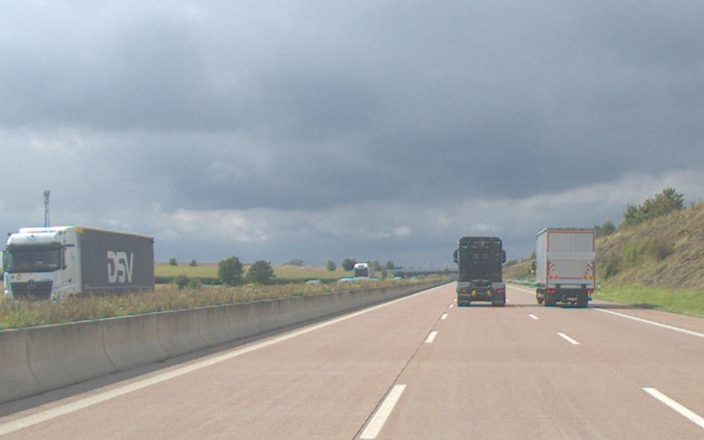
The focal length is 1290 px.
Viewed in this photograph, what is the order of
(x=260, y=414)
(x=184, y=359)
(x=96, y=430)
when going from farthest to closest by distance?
1. (x=184, y=359)
2. (x=260, y=414)
3. (x=96, y=430)

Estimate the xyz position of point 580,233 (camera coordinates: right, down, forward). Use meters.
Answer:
(11.61, 0.65, 65.09)

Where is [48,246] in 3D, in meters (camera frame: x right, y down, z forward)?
(-13.07, 1.12, 57.91)

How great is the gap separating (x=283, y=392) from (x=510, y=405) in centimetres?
333

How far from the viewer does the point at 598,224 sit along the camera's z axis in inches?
2559

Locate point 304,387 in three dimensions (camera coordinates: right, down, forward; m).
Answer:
(-0.65, 2.20, 17.88)

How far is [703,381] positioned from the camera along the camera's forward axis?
59.9ft

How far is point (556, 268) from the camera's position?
214 ft

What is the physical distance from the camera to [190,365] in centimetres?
2209

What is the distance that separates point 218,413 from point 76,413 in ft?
5.03

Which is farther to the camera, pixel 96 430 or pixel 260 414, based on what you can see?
pixel 260 414

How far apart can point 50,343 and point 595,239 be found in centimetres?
4927

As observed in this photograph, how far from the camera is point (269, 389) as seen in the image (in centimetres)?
1767

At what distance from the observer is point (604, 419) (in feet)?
44.6

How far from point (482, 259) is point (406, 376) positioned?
1998 inches

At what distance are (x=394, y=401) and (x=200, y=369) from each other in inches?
242

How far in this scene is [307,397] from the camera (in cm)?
1632

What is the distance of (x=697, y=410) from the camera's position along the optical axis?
47.4 ft

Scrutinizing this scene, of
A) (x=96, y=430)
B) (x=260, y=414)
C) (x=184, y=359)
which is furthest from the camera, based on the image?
(x=184, y=359)

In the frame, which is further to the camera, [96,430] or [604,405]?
[604,405]

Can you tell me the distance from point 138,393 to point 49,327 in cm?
182

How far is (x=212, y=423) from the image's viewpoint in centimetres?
1358
